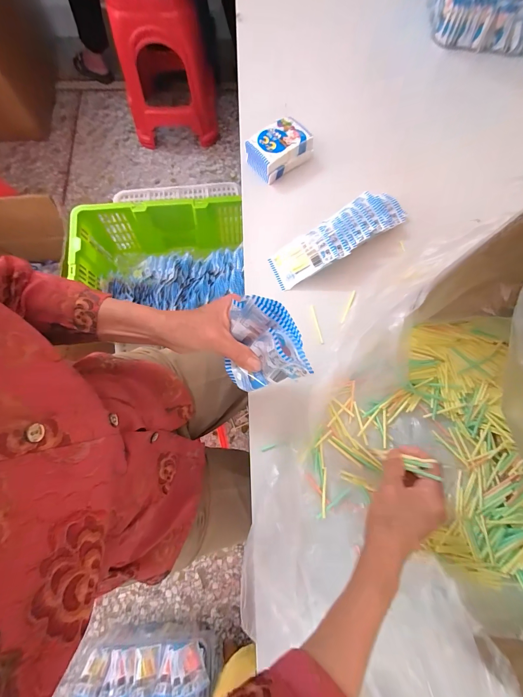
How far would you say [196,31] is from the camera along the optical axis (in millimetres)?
1020

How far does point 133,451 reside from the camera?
0.347 metres

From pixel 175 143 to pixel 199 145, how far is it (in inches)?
4.84

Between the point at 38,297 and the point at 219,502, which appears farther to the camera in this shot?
the point at 219,502

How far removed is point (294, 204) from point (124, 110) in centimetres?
146.6

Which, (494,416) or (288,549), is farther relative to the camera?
(494,416)

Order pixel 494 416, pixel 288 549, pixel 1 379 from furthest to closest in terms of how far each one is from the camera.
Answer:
pixel 494 416 → pixel 288 549 → pixel 1 379

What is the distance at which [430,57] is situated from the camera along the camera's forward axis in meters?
0.713

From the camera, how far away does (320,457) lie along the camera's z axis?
42.0 centimetres

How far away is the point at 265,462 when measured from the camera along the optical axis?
415 mm

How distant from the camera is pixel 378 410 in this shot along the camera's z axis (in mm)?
436

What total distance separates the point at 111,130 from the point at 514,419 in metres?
1.835

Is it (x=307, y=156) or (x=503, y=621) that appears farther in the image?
(x=307, y=156)

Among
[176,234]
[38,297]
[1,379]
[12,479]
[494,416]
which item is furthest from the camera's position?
[176,234]

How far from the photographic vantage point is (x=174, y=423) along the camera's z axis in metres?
0.471

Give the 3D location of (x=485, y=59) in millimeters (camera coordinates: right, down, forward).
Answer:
(516, -665, 674)

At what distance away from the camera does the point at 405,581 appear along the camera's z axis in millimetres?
346

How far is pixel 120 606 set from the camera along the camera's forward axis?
3.106 feet

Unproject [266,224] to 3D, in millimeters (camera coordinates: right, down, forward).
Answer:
(10, -239, 566)

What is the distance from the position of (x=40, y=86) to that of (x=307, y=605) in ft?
5.996

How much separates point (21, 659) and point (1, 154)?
1.871 metres

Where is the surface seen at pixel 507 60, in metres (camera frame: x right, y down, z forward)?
(0.557, -0.653, 0.663)

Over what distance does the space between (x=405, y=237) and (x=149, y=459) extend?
0.550 m
